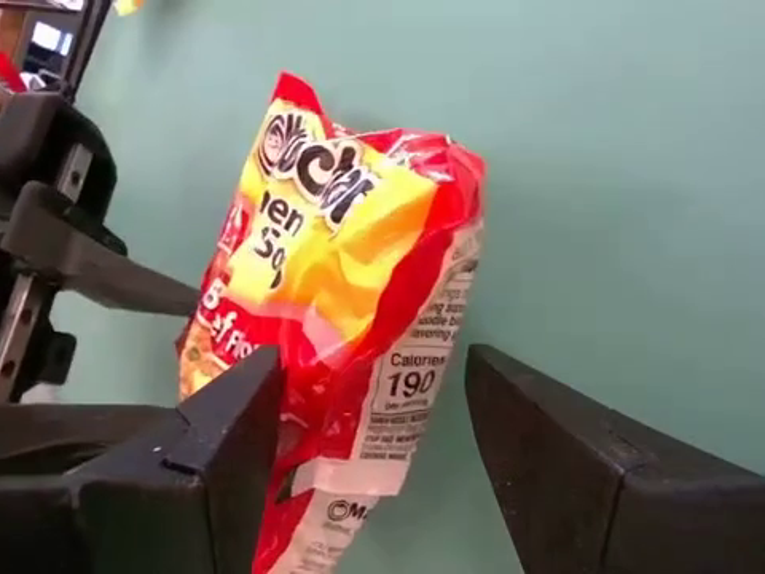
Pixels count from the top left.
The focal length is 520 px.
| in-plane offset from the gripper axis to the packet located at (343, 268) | 1.0 centimetres to the left, then 2.3 centimetres up |
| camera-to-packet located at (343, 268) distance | 10.6 centimetres |
